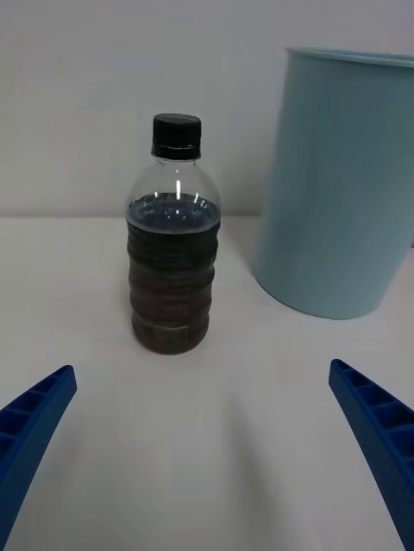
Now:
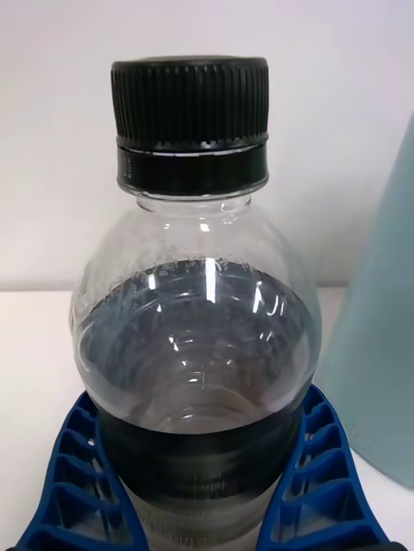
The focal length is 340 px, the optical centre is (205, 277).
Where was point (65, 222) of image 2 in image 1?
[67, 158]
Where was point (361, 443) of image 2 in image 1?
[275, 286]
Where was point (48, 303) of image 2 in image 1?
[55, 223]
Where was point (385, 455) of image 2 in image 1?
[288, 288]
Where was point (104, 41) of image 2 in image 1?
[95, 18]
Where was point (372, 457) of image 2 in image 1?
[282, 294]
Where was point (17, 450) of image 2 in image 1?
[44, 295]
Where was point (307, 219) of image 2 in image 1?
[249, 155]
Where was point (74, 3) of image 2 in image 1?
out of view
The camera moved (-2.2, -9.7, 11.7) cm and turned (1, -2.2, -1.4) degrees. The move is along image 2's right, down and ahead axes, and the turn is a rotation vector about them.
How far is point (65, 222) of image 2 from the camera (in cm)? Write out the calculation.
Match in image 1: (67, 158)
Lens distortion: small
With the camera's turn undone = (67, 158) rotated by (-1, 2.2, 1.4) degrees = (86, 163)
Shift in y = 163 - 222 = -59 px
Pixels from centre = 163 - 277 = -114 px
Depth = (focal length * move down - pixels from centre * move ahead) / shift = (340 * (-9.7) - (-114) * 11.7) / (-59) = (-3298 - (-1333.8)) / (-59) = -1964.2 / (-59) = 33.3 cm
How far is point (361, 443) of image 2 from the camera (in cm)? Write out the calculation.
Match in image 1: (275, 286)
Lens distortion: small
With the camera's turn undone = (275, 286) rotated by (-1, 2.2, 1.4) degrees = (288, 294)
Shift in y = 294 - 443 = -149 px
Pixels from centre = 294 - 277 = 17 px
Depth = (focal length * move down - pixels from centre * move ahead) / shift = (340 * (-9.7) - 17 * 11.7) / (-149) = (-3298 - 198.9) / (-149) = -3496.9 / (-149) = 23.5 cm
